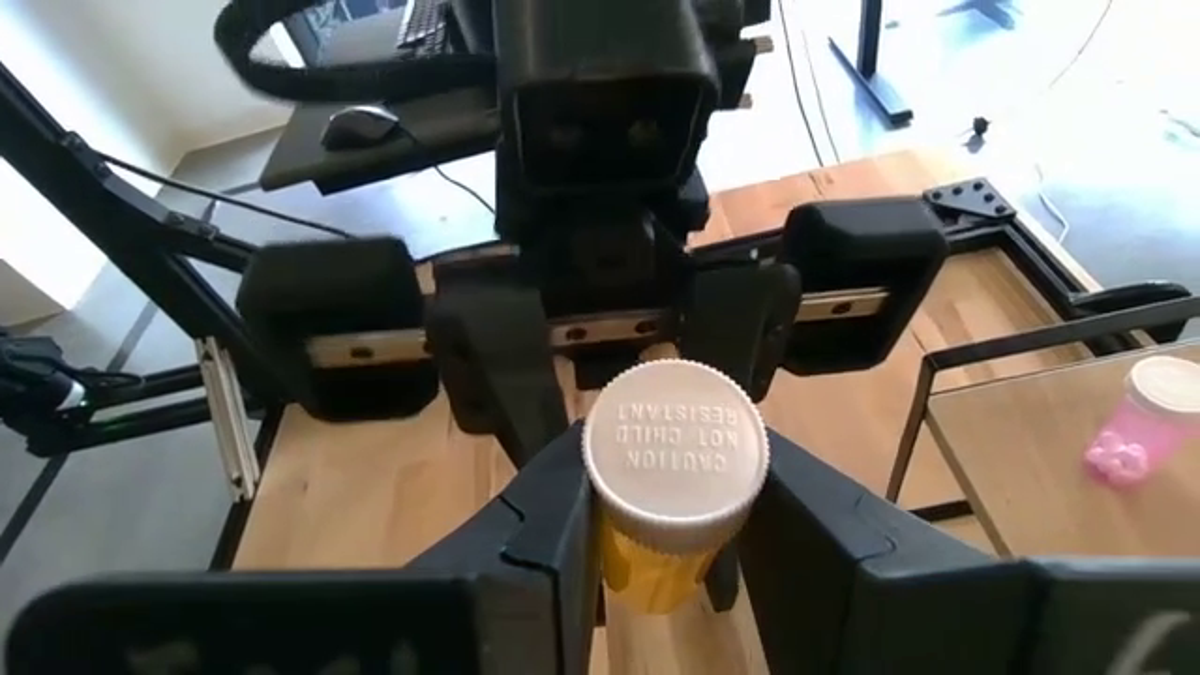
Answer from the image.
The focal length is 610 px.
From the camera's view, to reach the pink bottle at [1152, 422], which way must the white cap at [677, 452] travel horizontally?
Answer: right
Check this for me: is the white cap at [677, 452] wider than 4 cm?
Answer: No.
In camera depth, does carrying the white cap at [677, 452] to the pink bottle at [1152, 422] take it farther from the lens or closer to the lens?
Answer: farther
